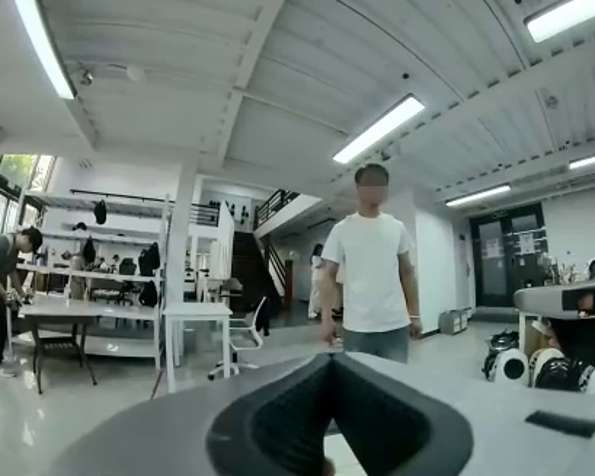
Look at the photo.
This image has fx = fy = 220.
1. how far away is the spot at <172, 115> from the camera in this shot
~7.5 ft
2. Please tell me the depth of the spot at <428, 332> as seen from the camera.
~11.0 ft
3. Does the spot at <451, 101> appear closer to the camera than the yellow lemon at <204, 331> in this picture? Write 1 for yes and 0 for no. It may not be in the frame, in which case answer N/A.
N/A
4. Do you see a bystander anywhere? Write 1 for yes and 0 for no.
1
